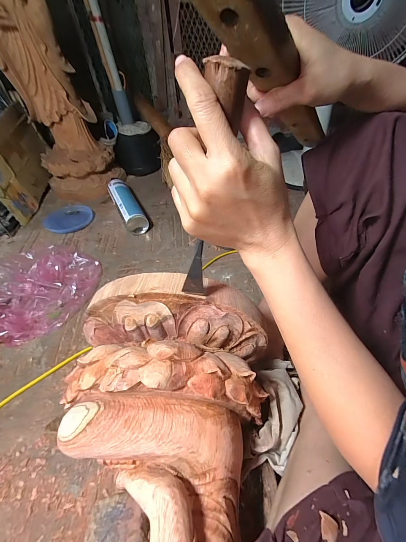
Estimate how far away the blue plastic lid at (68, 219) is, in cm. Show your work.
Edges: (44, 227), (93, 211)
True span ≈ 16.1 cm
Span in pixels = √((93 − 44)² + (227 − 211)²) = 52 px
Focal length ≈ 250 px
Distance from the camera = focal length × true span / span in pixels = 250 × 16.1 / 52 = 77.4 cm
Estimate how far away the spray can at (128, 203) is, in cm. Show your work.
Edges: (114, 179), (141, 234)
True span ≈ 20.2 cm
Span in pixels = √((141 − 114)² + (234 − 179)²) = 61 px
Distance from the camera = focal length × true span / span in pixels = 250 × 20.2 / 61 = 82.8 cm
